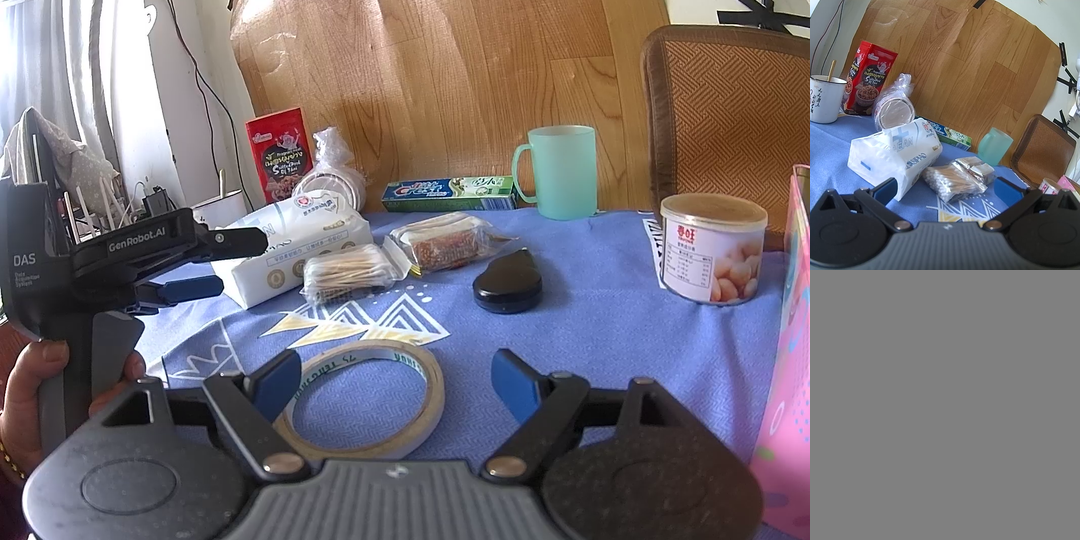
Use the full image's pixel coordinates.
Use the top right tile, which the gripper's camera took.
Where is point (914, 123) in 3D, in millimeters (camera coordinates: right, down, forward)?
(-43, -16, 215)

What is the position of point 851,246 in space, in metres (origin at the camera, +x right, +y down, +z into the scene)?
(-0.035, 0.040, 0.038)

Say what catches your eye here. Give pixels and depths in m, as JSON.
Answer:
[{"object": "white mug", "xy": [823, 99], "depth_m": 0.218}, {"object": "white soft tissue pack", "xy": [894, 153], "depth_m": 0.161}, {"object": "wrapped snack bar pack", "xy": [975, 168], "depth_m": 0.277}, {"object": "red snack box", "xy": [869, 78], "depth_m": 0.329}]

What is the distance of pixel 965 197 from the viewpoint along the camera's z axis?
231 millimetres

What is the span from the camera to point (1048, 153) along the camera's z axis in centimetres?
53.0

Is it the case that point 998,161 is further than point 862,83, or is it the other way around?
point 998,161

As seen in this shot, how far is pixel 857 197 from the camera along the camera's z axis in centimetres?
7.7

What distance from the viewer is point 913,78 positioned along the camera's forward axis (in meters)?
0.472

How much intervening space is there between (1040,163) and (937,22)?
644 mm

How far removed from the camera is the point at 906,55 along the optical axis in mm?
444

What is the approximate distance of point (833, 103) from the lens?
0.241 meters

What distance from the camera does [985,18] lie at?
0.405 meters

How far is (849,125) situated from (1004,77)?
1.570 feet

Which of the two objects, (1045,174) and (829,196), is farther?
(1045,174)

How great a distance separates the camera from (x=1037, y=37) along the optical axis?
0.417 metres

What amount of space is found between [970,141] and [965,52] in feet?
0.945

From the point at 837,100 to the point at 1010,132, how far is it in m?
0.545
